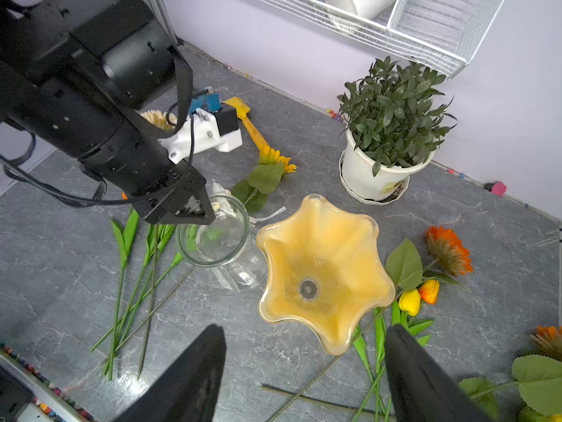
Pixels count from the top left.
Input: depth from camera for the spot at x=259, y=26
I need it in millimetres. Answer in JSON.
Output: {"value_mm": 562}
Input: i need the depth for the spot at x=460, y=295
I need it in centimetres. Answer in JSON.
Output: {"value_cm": 44.3}
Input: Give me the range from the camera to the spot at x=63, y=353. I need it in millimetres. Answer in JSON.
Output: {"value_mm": 426}
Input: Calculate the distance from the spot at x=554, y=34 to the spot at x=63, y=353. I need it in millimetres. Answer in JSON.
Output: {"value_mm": 889}
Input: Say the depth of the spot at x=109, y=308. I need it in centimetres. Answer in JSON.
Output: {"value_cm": 45.1}
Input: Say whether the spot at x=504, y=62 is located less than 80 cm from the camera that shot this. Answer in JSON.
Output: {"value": true}
